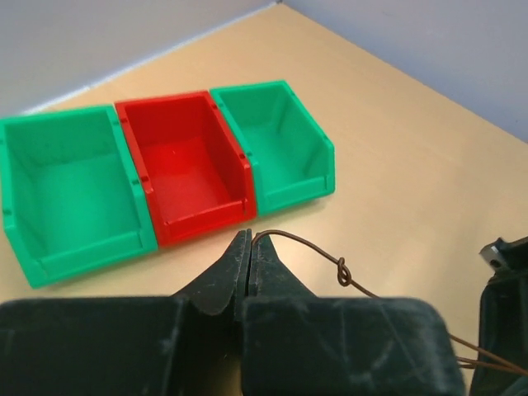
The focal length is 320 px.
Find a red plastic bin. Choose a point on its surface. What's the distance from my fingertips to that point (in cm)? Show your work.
Where the fingertips would meet: pixel (253, 237), depth ~ 14.9 cm
Red plastic bin: pixel (193, 167), depth ~ 45.2 cm
Forward = object depth - fingertip depth = 45.2 - 14.9 = 30.3 cm
Right of the fingertips ~ -9.6 cm
Down from the fingertips ~ -6.6 cm
Straight-line distance = sqrt(forward**2 + right**2 + down**2) = sqrt(30.3**2 + (-9.6)**2 + (-6.6)**2) = 32.5 cm
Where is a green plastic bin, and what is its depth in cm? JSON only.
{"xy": [76, 216], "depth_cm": 37.5}
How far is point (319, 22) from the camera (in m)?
0.796
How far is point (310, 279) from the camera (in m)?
0.396
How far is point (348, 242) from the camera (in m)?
0.437
